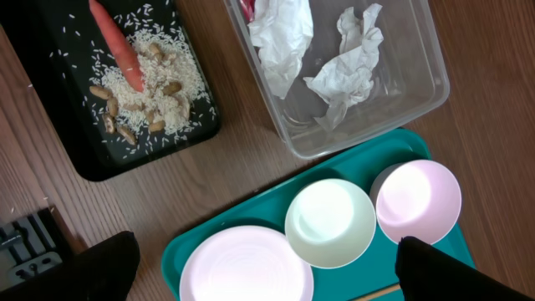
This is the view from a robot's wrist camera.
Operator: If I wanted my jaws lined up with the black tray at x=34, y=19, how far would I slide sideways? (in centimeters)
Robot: Close to 28.5 cm left.
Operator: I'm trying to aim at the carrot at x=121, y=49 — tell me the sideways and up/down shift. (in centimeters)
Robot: Adjust 17.4 cm left and 4.0 cm up.
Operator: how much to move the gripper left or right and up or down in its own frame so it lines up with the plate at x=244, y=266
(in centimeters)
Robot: It's 3.4 cm left and 24.9 cm down in the gripper's frame.
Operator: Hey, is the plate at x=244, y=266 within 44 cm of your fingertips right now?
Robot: yes
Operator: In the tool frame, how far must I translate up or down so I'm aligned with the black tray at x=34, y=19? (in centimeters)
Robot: Move the gripper 7.2 cm up.
